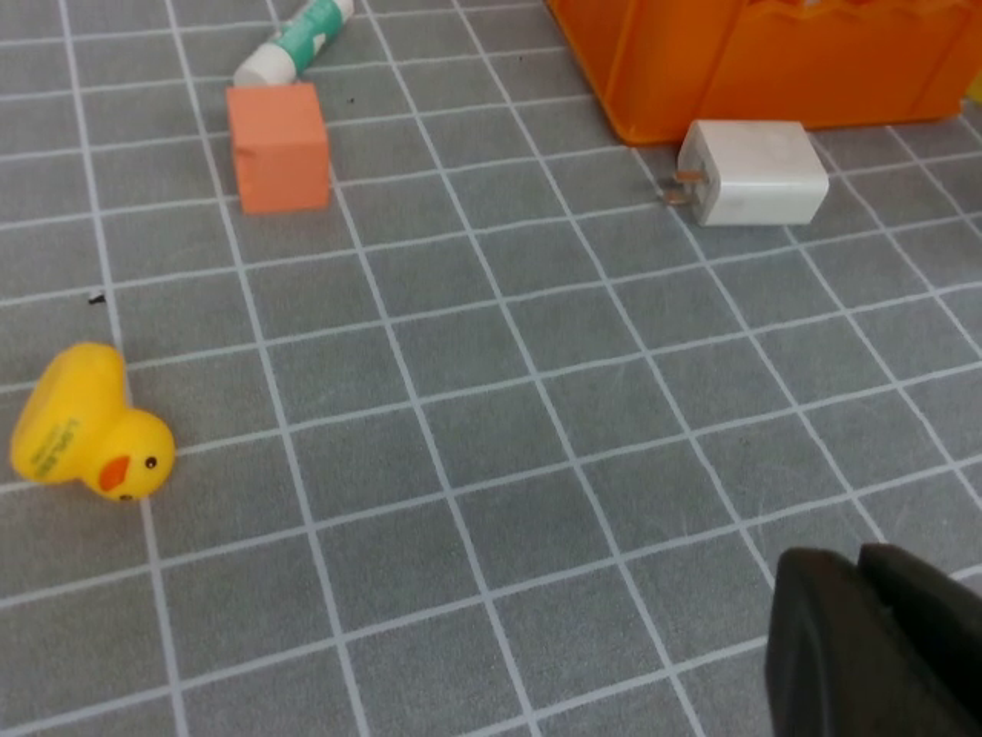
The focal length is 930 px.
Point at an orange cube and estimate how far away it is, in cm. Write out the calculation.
Position in the image: (281, 152)
Edges: (273, 86), (287, 211)
Size in the image = sqrt((287 - 273)^2 + (211 - 86)^2) = 126 px
Physical size: about 5.0 cm
Depth = focal length * physical size / size in the image = 930 * 5.0 / 126 = 36.9 cm
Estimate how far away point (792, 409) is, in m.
0.372
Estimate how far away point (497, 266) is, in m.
0.394
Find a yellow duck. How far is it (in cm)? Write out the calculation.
Position in the image: (77, 430)
Edges: (85, 482), (116, 352)
Size in the image = sqrt((116 - 85)^2 + (482 - 352)^2) = 134 px
Physical size: about 4.2 cm
Depth = focal length * physical size / size in the image = 930 * 4.2 / 134 = 29.1 cm
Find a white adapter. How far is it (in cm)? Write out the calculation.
Position in the image: (748, 172)
Edges: (678, 172), (826, 172)
Size in the image = 826 - 678 = 148 px
Physical size: about 6.6 cm
Depth = focal length * physical size / size in the image = 930 * 6.6 / 148 = 41.5 cm
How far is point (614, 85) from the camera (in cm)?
44.6
